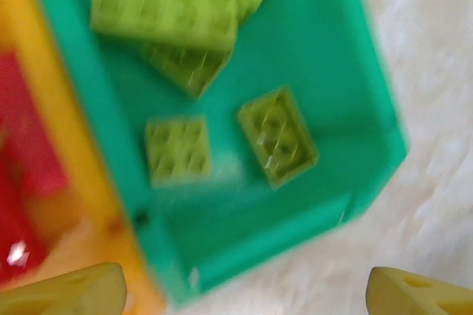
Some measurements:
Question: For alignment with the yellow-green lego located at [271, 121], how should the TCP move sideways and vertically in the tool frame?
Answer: 14 mm right, 14 mm up

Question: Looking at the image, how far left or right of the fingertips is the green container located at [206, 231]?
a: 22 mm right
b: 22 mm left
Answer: b

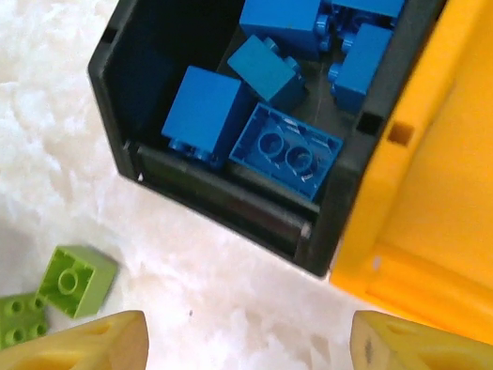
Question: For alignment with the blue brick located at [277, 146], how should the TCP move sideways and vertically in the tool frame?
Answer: 15 mm right, 11 mm up

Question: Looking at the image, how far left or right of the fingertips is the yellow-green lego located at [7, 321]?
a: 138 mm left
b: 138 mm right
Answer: a

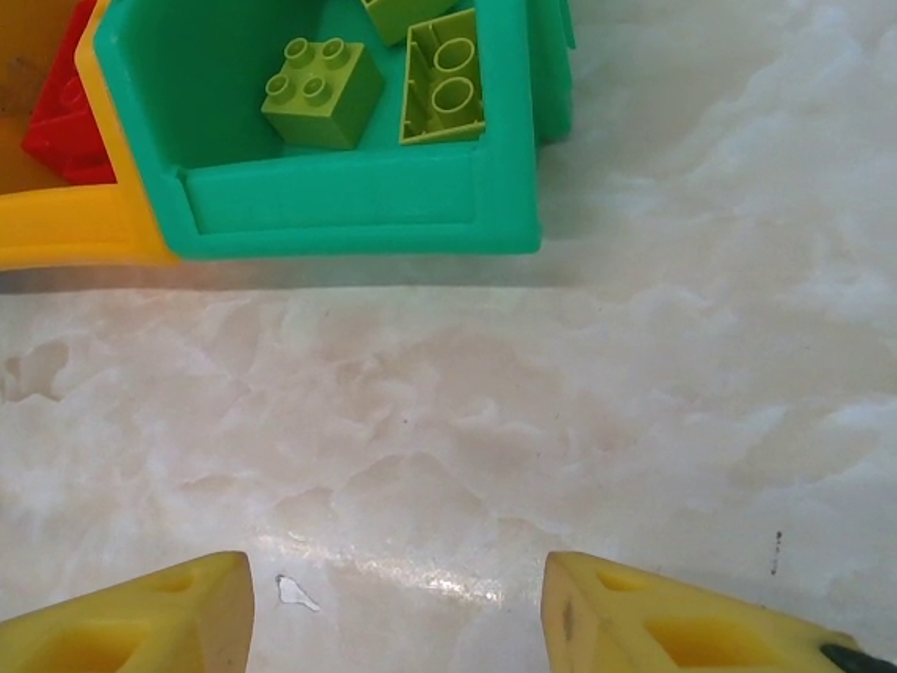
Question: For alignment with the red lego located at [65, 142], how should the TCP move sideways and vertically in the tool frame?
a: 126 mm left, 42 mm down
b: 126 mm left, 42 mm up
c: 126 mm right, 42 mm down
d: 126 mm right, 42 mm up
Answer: b

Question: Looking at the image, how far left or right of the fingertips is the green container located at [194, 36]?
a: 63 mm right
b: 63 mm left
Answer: b

